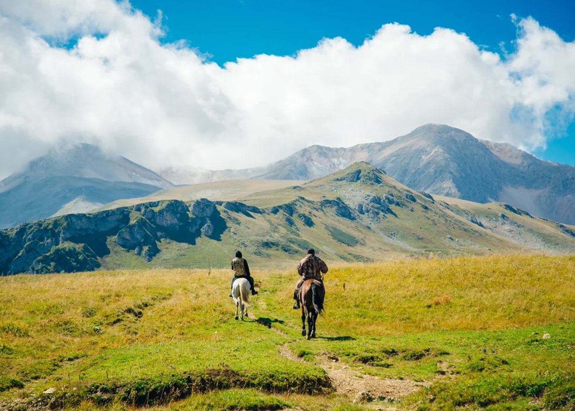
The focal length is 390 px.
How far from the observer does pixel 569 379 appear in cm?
1215

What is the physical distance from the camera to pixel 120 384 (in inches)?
543

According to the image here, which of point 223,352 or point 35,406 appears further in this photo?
point 223,352

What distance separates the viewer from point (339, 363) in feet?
59.3

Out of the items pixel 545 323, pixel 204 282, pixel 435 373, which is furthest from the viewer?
pixel 204 282

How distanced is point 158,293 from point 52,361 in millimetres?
12475

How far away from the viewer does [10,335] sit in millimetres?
19984

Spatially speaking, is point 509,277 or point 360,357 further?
point 509,277

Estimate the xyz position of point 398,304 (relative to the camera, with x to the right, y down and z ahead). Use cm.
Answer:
(810, 722, 2841)

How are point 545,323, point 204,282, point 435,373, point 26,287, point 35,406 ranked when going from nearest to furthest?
point 35,406, point 435,373, point 545,323, point 26,287, point 204,282

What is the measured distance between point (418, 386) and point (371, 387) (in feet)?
6.10

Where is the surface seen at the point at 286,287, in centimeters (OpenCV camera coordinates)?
(-11, 775, 3700)

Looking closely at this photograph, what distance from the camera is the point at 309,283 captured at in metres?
23.5

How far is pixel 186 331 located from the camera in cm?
2353

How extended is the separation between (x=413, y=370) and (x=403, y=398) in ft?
10.1

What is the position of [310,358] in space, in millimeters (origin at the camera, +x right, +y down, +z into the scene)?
(1102, 7211, 18297)

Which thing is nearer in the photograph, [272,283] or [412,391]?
[412,391]

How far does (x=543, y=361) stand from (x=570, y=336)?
184 inches

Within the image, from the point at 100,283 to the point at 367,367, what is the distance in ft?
79.7

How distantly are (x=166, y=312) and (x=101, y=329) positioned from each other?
4.32 meters

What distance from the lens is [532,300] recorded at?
2575 cm

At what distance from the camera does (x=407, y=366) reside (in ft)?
56.9

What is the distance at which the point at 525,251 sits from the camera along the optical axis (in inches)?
1842
